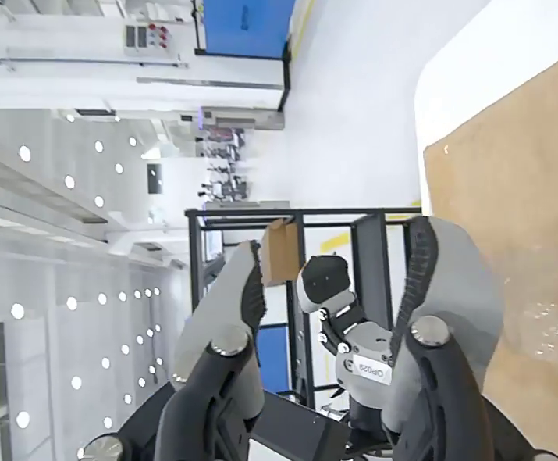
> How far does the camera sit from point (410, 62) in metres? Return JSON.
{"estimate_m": 1.93}
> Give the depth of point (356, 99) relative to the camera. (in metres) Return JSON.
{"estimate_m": 2.70}
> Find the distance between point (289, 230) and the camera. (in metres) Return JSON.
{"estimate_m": 1.35}
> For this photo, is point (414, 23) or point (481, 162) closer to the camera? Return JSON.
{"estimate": "point (481, 162)"}
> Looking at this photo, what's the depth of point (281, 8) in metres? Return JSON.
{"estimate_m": 4.07}
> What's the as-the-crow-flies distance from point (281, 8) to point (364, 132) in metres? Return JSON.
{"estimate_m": 2.30}
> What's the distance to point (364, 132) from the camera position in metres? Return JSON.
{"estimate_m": 2.59}
